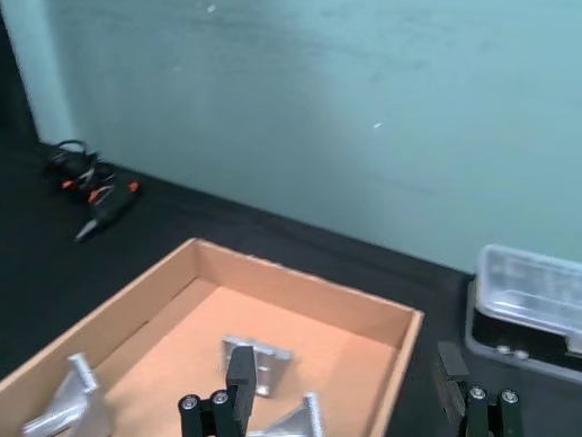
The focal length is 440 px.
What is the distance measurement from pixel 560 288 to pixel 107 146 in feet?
3.164

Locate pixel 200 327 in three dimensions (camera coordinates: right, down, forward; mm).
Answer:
(-70, 85, 350)

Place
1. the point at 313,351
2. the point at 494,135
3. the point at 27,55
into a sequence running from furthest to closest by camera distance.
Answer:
1. the point at 27,55
2. the point at 494,135
3. the point at 313,351

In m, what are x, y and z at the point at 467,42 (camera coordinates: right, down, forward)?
(0.238, -0.237, 0.579)

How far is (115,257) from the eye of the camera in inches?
16.73

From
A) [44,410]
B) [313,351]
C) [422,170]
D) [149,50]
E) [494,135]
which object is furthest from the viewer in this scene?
[149,50]

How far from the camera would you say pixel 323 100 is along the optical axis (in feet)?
2.361

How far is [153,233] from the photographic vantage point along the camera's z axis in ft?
1.526

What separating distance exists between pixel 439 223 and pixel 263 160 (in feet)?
1.099

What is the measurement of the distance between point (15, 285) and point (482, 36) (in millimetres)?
598

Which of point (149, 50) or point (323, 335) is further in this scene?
point (149, 50)

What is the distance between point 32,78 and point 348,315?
1.048m

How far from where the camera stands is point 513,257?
36.6cm

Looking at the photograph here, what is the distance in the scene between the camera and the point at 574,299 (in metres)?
0.326

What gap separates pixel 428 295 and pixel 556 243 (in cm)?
35.8

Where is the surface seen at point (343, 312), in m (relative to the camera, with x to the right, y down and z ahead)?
(0.042, 0.074, 0.349)

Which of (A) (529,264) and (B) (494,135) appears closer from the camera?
(A) (529,264)

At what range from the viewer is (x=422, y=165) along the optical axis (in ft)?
2.243

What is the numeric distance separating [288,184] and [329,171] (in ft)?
0.294

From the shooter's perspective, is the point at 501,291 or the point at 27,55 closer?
the point at 501,291

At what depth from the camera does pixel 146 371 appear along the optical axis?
12.23 inches

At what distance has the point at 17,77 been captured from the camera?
1.038 meters

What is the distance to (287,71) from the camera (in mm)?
728
